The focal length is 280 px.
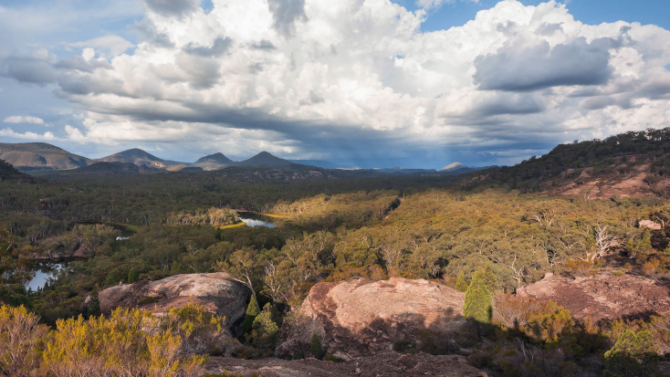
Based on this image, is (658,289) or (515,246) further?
(515,246)

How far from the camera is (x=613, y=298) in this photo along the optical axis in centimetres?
2822

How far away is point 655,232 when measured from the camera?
4888 centimetres

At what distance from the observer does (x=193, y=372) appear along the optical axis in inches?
407

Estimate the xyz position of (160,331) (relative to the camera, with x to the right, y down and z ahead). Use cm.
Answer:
(-768, 630, 1234)

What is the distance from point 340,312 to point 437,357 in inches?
463

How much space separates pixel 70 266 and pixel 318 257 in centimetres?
5901

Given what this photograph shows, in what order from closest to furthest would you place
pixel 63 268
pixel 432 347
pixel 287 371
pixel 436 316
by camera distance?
pixel 287 371, pixel 432 347, pixel 436 316, pixel 63 268

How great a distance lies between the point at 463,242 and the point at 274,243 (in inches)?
1747

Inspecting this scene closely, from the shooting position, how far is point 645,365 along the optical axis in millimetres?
14500

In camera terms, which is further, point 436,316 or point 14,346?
point 436,316

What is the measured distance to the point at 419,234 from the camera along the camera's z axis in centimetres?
5900

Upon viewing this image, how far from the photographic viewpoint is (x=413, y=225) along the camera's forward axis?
69688mm

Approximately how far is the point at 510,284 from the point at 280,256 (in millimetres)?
37642

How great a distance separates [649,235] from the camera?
4459 centimetres

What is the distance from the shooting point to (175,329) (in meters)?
13.9

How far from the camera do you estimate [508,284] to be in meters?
39.6

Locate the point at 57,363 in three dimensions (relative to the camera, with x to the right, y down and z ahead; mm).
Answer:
(-8974, 5677, 9094)

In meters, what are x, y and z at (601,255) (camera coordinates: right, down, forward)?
(42.92, 10.71, 45.12)

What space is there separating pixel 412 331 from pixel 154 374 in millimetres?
21656

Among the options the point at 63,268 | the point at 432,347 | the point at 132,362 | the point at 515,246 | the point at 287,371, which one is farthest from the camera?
the point at 63,268

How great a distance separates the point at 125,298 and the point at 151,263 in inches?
1227
